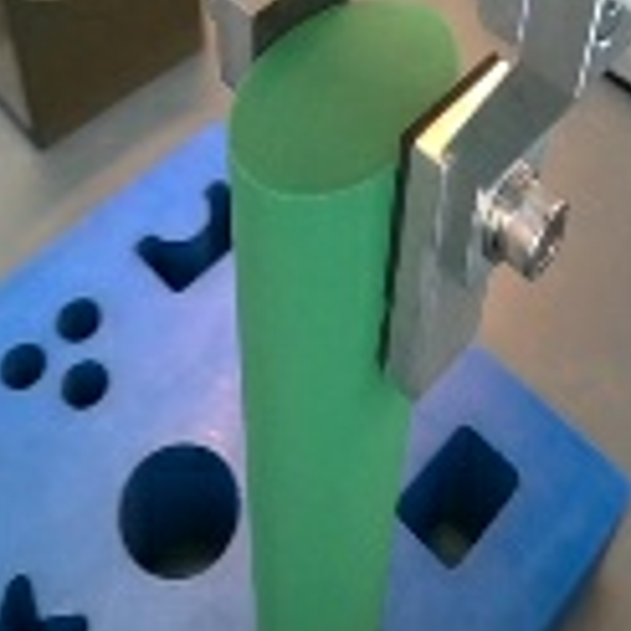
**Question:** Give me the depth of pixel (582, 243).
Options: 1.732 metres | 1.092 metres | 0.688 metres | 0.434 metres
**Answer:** 0.434 metres

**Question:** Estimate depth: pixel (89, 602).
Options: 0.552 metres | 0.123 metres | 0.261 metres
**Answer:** 0.261 metres

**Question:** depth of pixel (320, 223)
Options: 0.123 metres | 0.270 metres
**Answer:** 0.123 metres

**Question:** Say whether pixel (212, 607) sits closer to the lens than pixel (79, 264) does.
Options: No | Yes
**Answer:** Yes

